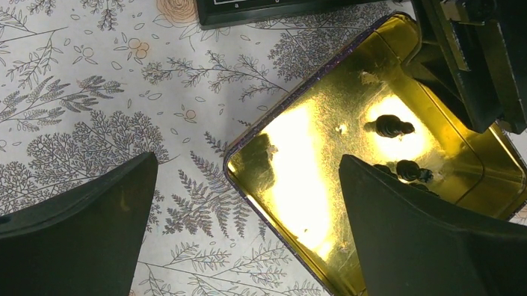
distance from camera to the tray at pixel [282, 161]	27 cm.
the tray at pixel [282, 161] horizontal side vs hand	Right.
